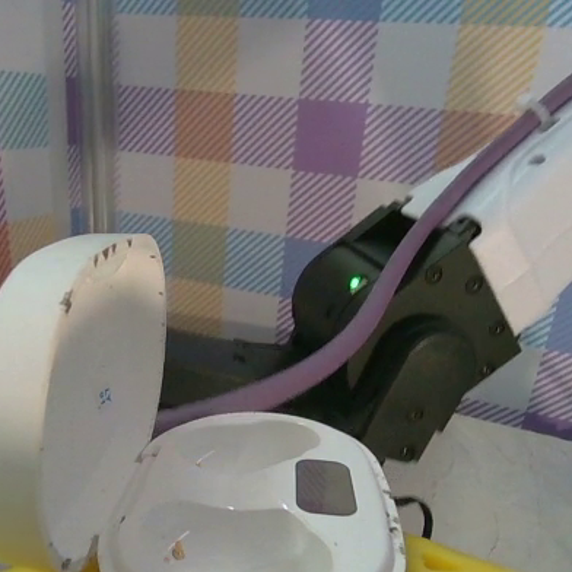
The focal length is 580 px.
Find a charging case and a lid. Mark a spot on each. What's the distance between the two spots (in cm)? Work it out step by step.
Charging case: pixel (242, 536), depth ≈ 7.5 cm
Lid: pixel (67, 364), depth ≈ 7.2 cm
Offset across the image ≈ 3.2 cm
Depth offset = 7.5 − 7.2 = 0.3 cm
Straight-line distance = √(offset across the image² + depth offset²) = √(3.2² + 0.3²) = 3.2 cm
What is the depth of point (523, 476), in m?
0.583
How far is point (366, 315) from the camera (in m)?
0.194
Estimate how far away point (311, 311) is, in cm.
24.3
